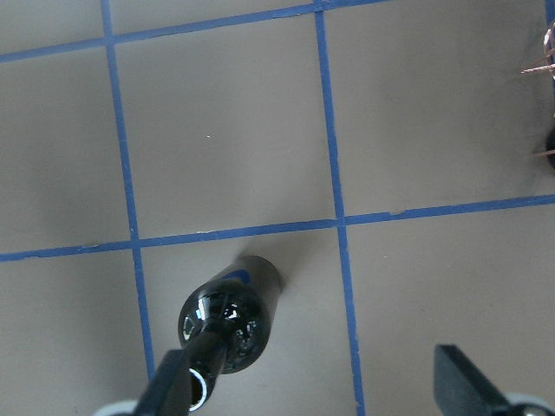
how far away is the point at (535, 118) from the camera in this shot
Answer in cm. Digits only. 42.8
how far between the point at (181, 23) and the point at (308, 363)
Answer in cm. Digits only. 41.7
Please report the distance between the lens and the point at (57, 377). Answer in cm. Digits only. 49.1
